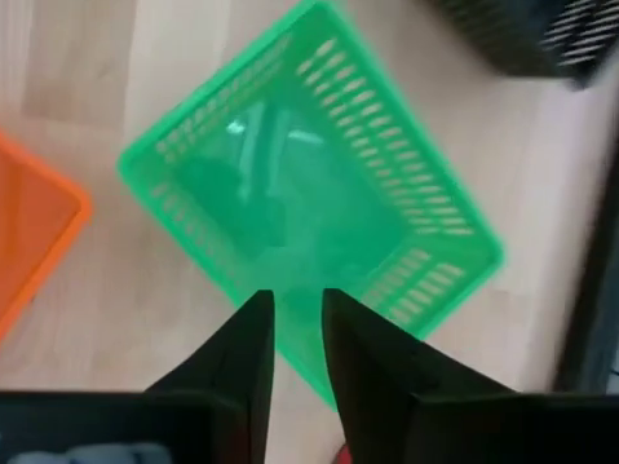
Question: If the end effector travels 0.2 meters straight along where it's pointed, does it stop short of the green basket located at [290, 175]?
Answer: no

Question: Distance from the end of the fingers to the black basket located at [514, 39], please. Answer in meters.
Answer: approx. 0.181 meters

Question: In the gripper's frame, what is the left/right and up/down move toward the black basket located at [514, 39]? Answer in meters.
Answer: right 0.112 meters, up 0.074 meters

